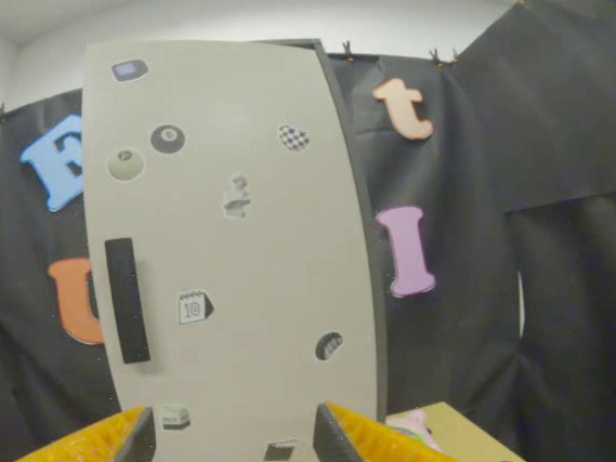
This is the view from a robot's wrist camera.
(1) Give me the depth of the shoe cabinet near (237,280). Answer in metres.
Solution: Roughly 0.379 metres.
(2) Is pixel (67,81) more in the foreground than the dark vertical handle near (127,300)? Yes or no?
Solution: no
(3) what is distance of pixel (55,135) to the camera
Answer in metres.
Solution: Roughly 0.988 metres.
(4) how far away is the dark vertical handle near (127,300) from pixel (257,356)
Answer in metres.
Solution: That's roughly 0.164 metres.
